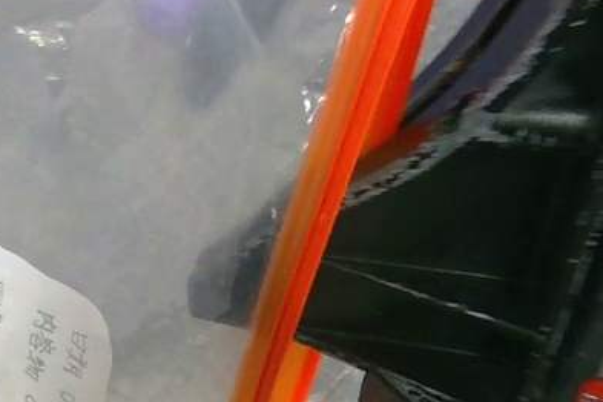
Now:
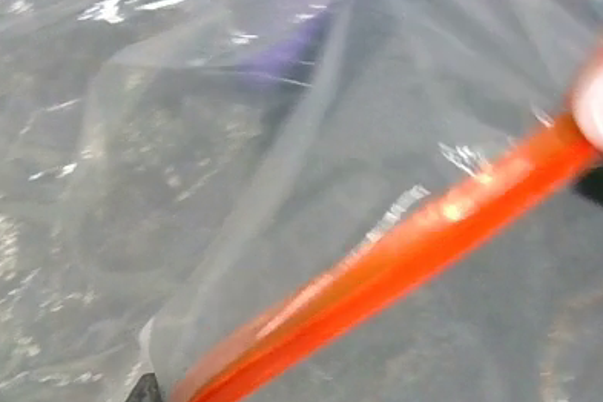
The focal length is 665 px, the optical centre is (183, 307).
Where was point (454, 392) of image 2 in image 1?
hidden
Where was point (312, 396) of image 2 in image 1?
hidden
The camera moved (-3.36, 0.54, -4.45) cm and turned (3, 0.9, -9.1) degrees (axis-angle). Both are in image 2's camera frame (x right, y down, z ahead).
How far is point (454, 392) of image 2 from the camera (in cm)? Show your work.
Same point in image 1: hidden, so can't triangulate
Depth by eye: about 38.8 cm
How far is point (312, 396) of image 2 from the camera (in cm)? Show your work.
Same point in image 1: hidden, so can't triangulate
Depth by eye: about 36.0 cm
